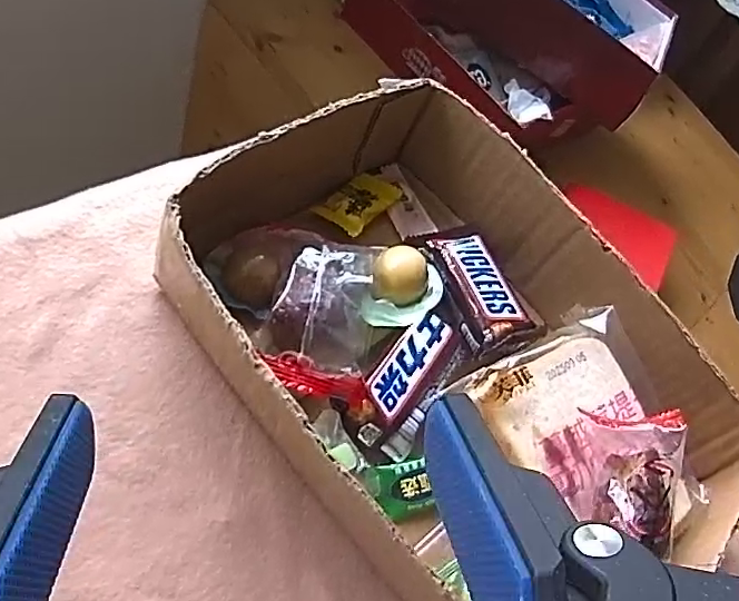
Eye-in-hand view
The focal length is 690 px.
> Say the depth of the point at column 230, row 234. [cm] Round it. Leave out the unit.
31
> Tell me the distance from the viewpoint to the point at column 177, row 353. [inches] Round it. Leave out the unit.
11
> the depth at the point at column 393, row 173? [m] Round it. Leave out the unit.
0.37
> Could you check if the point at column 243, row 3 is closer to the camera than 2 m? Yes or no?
yes
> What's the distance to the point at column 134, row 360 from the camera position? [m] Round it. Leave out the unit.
0.28
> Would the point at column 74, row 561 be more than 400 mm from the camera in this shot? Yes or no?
no
